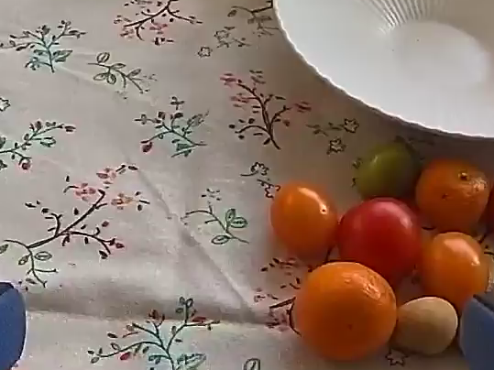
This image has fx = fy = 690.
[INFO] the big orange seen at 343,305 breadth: 4 centimeters.
